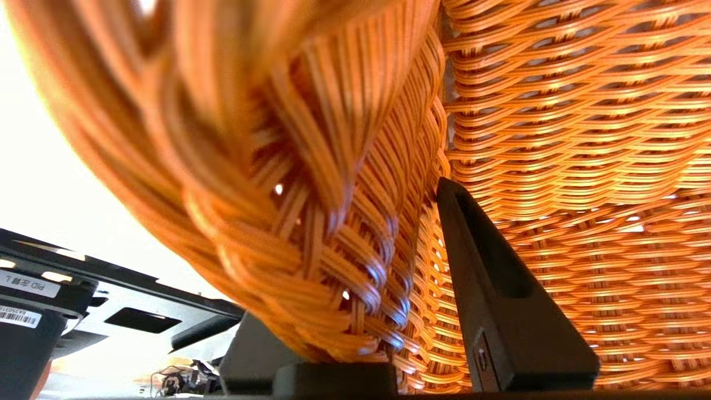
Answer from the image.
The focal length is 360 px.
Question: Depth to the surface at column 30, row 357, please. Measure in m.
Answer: 0.253 metres.

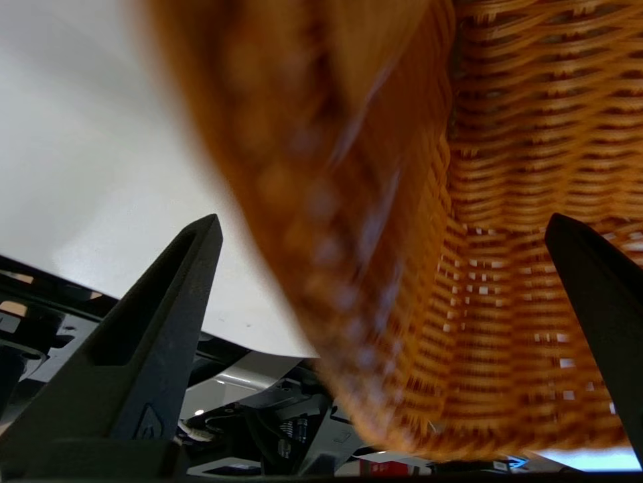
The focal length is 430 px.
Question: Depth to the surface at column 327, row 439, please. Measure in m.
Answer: 0.452 metres.

